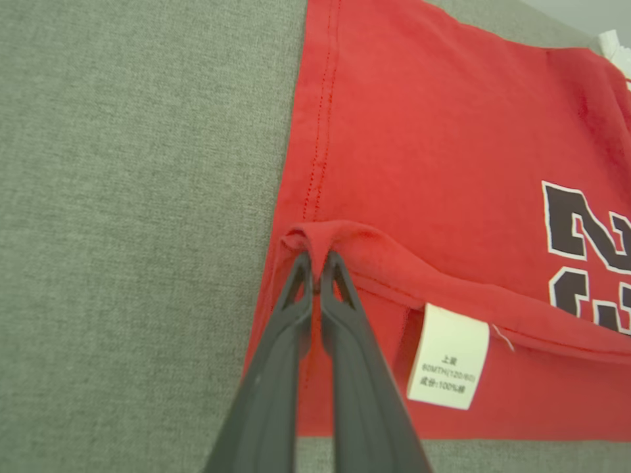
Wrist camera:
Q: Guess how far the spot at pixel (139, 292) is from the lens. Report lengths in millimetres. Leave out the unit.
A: 108
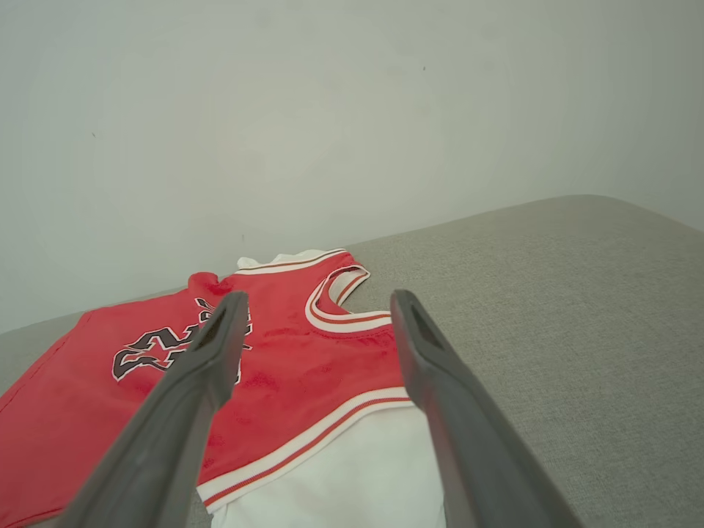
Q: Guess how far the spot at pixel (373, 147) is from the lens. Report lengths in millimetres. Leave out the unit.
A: 616
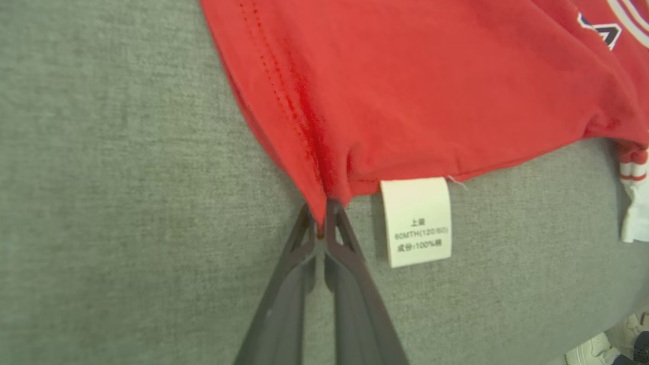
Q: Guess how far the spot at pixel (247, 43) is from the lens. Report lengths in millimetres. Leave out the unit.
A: 89
